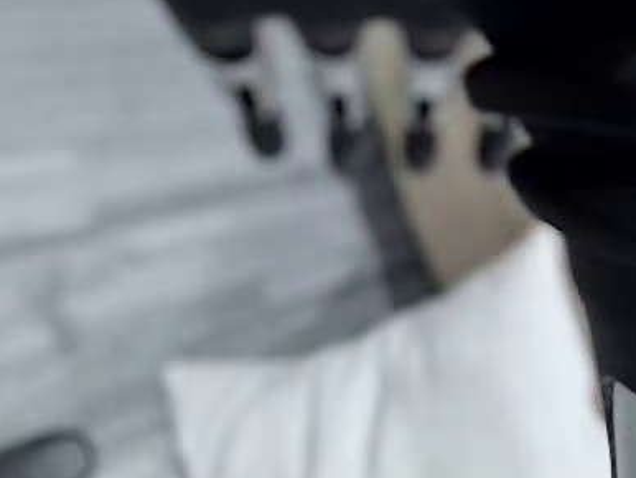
* **distance the surface at [277, 244] to the surface at [274, 297]:** 0.07 metres
* **the surface at [498, 468] or the surface at [277, 244] in front:** the surface at [498, 468]
* **which nearer the surface at [56, 447] vs the surface at [274, 297]:** the surface at [56, 447]
